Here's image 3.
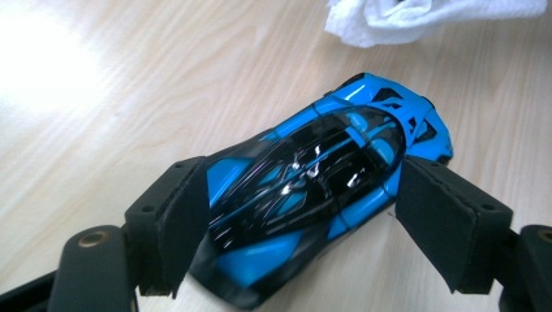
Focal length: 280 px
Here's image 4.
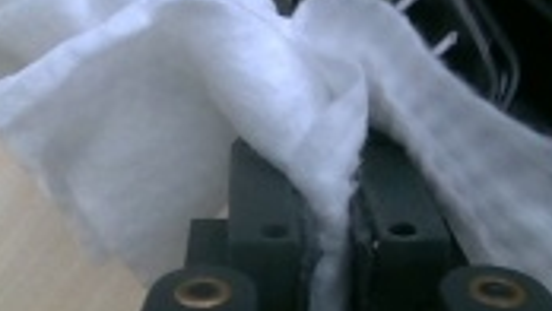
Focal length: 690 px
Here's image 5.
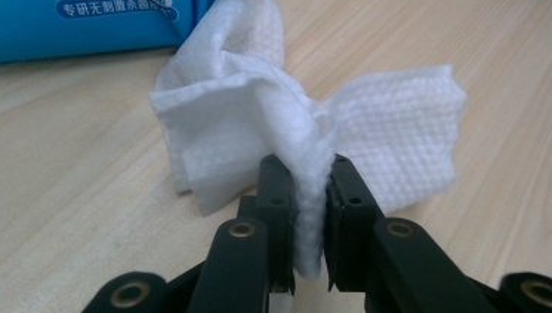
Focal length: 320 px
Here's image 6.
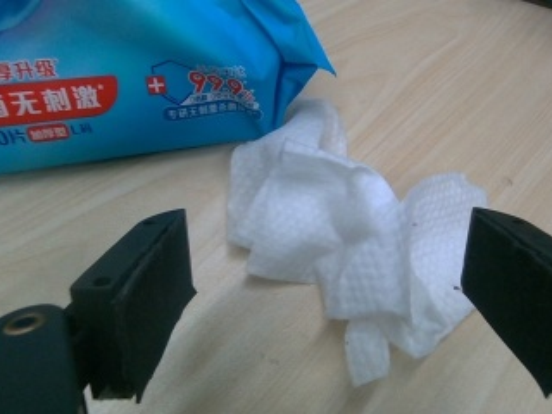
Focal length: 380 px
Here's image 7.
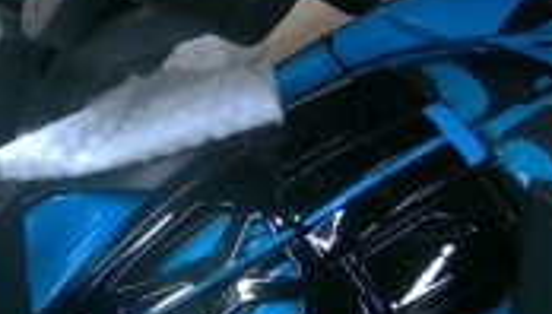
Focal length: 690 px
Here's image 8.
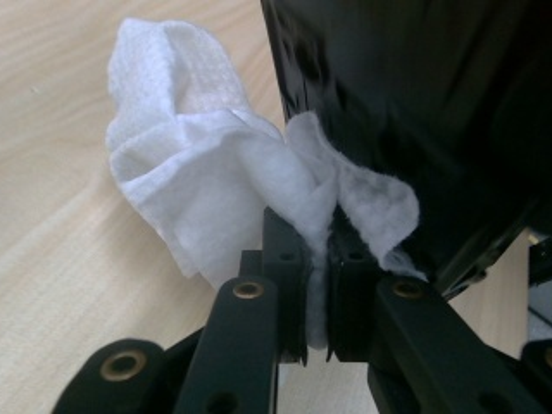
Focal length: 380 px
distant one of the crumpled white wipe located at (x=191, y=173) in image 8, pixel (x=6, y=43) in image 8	pixel (x=6, y=43) in image 8
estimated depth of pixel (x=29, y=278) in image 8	0.129 m
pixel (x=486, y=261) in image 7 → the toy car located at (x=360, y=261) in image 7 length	0.018 m
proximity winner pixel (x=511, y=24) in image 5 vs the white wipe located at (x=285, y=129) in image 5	the white wipe located at (x=285, y=129) in image 5
